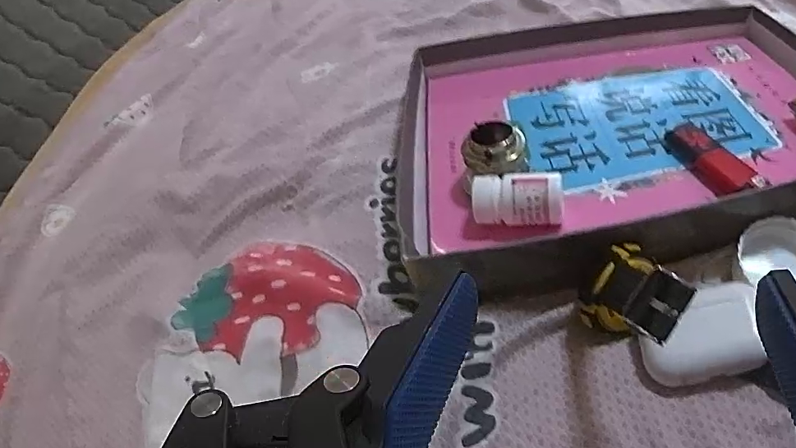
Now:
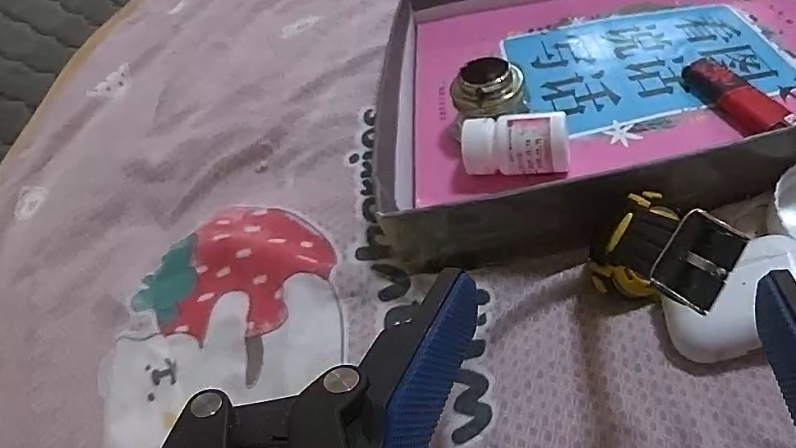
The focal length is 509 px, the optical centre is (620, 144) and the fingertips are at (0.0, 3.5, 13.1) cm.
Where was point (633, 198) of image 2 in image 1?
[615, 250]
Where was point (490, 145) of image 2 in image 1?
[496, 199]
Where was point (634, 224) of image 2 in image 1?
[615, 272]
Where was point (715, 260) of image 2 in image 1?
[671, 305]
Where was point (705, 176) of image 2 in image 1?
[680, 230]
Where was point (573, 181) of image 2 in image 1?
[566, 235]
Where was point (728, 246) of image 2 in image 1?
[681, 294]
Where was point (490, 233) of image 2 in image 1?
[496, 276]
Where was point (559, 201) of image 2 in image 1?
[554, 251]
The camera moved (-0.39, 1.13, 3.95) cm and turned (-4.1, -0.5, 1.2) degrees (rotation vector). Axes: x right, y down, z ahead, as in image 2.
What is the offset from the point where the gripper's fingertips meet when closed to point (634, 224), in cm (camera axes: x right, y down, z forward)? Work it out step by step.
Same point in image 1: (615, 272)
Lens distortion: small
Without the rotation = (615, 272) rotated by (4.1, 0.5, -1.2) degrees = (622, 234)
Disparity in x = 622 - 634 = -12 px
Pixels from centre = 622 - 620 = 2 px
Depth = (focal length * move right - pixels from centre * move ahead) / disparity = (509 * (-0.39) - 2 * 3.95) / (-12) = (-198.51 - 7.9) / (-12) = -206.41 / (-12) = 17.2 cm
Right of the camera = (x - centre x) * depth / focal length = (634 - 620) * 17.2 / 509 = 0.5 cm
Down from the camera = (y - centre y) * depth / focal length = (224 - 144) * 17.2 / 509 = 2.7 cm
From the fingertips = (right, down, depth) - fingertips = (0.5, 2.7, 17.2) - (0.0, 3.5, 13.1) = (0.5, -0.8, 4.1) cm
Would closing now pinch that exact spot? no
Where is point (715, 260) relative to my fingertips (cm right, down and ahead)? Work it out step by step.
Same point in image 1: (671, 305)
Lens distortion: small
Without the rotation = (671, 305) rotated by (4.1, 0.5, -1.2) degrees = (677, 265)
Disparity in x = 677 - 715 = -38 px
Pixels from centre = 677 - 620 = 57 px
Depth = (focal length * move right - pixels from centre * move ahead) / disparity = (509 * (-0.39) - 57 * 3.95) / (-38) = (-198.51 - 225.15) / (-38) = -423.66 / (-38) = 11.1 cm
Right of the camera = (x - centre x) * depth / focal length = (715 - 620) * 11.1 / 509 = 2.1 cm
Down from the camera = (y - centre y) * depth / focal length = (260 - 144) * 11.1 / 509 = 2.5 cm
From the fingertips = (right, down, depth) - fingertips = (2.1, 2.5, 11.1) - (0.0, 3.5, 13.1) = (2.1, -1.0, -2.0) cm
Would closing now pinch that exact spot? maybe
